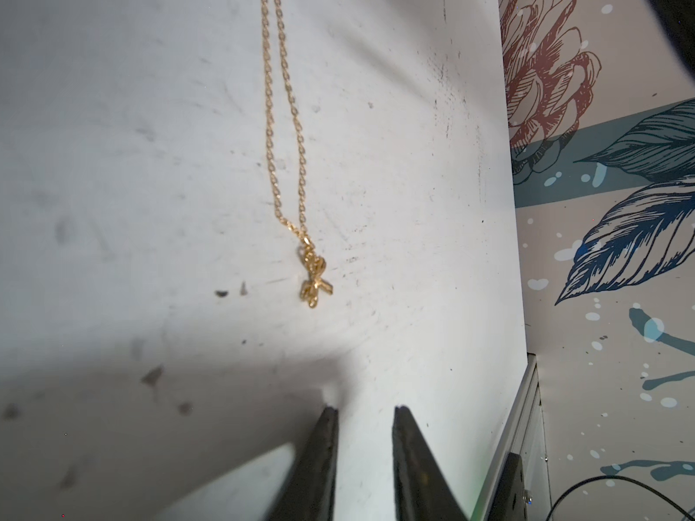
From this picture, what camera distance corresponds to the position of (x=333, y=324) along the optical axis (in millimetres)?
104

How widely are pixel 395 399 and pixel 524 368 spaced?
333 millimetres

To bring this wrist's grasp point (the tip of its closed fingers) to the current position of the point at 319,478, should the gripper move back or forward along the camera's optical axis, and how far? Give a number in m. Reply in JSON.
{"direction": "back", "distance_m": 0.027}

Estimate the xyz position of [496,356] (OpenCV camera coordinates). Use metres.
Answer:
(0.142, 0.085, 0.273)

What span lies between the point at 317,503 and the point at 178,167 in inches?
3.02

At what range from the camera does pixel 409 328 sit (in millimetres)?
146

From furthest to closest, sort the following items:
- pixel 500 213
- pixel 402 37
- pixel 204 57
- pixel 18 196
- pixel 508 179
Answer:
pixel 508 179 → pixel 500 213 → pixel 402 37 → pixel 204 57 → pixel 18 196

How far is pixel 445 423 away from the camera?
0.571 ft

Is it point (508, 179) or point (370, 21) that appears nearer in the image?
point (370, 21)

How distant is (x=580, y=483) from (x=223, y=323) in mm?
603

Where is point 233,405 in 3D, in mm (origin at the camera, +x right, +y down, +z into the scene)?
(-28, 34, 76)

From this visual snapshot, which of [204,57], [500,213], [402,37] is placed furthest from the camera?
[500,213]

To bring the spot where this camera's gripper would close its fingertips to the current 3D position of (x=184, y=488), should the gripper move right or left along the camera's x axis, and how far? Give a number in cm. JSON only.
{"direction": "left", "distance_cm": 4.1}

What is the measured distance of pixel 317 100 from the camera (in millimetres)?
103

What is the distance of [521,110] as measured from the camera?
1.391 ft

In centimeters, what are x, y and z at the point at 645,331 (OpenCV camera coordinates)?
(38.1, 8.6, 35.4)

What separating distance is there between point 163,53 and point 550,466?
64.0cm

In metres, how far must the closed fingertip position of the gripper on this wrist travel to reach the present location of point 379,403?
0.030

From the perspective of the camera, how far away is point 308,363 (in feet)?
0.311

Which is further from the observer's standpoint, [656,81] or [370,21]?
[656,81]

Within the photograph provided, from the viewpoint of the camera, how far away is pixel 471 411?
211 millimetres

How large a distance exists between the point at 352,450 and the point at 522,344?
35.2 cm

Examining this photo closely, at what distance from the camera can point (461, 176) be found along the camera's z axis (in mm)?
221

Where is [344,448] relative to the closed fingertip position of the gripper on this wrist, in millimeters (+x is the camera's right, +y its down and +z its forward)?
(-6, 14, 10)

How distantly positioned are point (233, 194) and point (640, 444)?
0.570 m

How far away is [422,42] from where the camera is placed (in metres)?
0.177

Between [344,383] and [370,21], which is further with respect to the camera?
[370,21]
